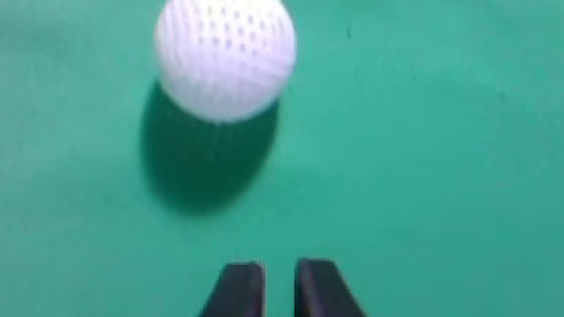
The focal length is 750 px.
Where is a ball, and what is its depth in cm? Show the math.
Location: (223, 46)
Edge pixels: (154, 48), (296, 48)
Span in the image = 296 - 154 = 142 px
Physical span ~ 3.8 cm
Depth = focal length * physical span / span in the image = 750 * 3.8 / 142 = 20.1 cm
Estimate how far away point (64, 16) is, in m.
0.233
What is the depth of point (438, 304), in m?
0.224
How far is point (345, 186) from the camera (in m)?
0.228
